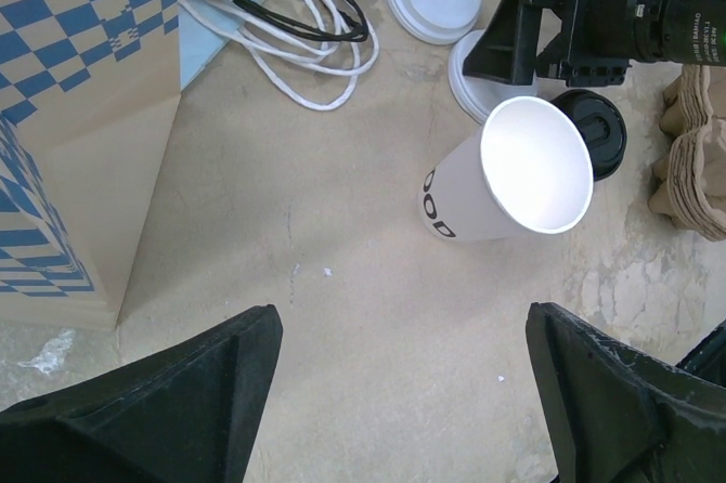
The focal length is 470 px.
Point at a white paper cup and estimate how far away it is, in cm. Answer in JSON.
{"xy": [507, 187], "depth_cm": 28.3}
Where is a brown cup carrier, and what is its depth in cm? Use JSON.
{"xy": [691, 171], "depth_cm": 44.7}
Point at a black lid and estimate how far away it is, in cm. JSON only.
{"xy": [590, 111], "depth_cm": 42.0}
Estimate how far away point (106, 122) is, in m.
0.24
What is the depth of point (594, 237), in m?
0.46
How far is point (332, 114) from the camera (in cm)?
34.7
